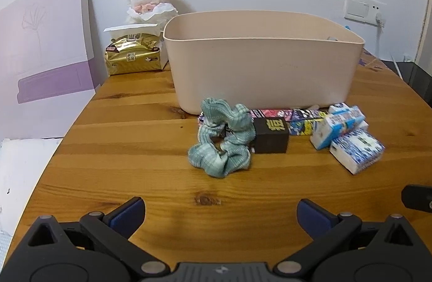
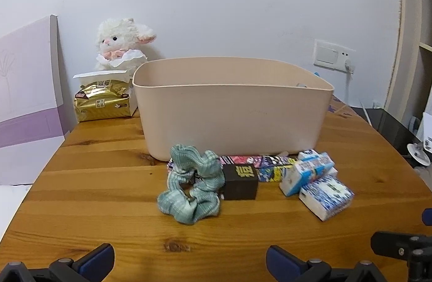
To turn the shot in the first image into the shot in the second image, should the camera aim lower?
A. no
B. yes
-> A
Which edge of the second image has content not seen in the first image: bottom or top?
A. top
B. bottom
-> A
